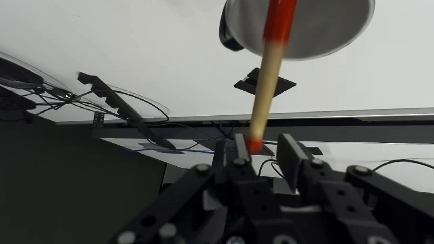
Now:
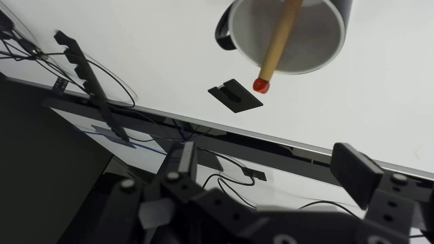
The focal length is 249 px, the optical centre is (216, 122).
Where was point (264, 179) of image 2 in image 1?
[320, 153]
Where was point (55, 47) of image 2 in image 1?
[82, 87]
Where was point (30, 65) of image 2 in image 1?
[69, 108]
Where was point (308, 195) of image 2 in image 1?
[374, 158]
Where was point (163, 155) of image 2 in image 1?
[211, 154]
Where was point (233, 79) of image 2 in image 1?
[256, 68]
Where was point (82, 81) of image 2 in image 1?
[116, 109]
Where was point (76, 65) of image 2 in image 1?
[105, 97]
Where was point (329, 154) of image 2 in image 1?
[389, 114]
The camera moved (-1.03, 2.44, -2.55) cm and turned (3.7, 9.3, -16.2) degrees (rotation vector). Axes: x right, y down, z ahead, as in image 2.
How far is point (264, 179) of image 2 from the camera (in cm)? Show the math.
Same point in image 1: (320, 153)
Lens distortion: small
With the camera's turn undone = (320, 153) rotated by (-3.7, -9.3, 16.2) degrees = (262, 189)
Parallax in y = 189 - 179 = 10 px
Pixels from centre = 189 - 122 = 67 px
Depth = (focal length * move down - pixels from centre * move ahead) / parallax = (249 * 2.44 - 67 * (-2.55)) / 10 = (607.56 - (-170.85)) / 10 = 778.41 / 10 = 77.8 cm
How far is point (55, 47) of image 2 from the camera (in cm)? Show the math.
Same point in image 1: (82, 87)
Lens distortion: small
With the camera's turn undone = (82, 87) rotated by (-3.7, -9.3, 16.2) degrees = (42, 55)
Parallax in x = 42 - 55 = -13 px
Pixels from centre = 42 - 216 = -174 px
Depth = (focal length * move right - pixels from centre * move ahead) / parallax = (249 * (-1.03) - (-174) * (-2.55)) / (-13) = (-256.47 - 443.7) / (-13) = -700.17 / (-13) = 53.9 cm
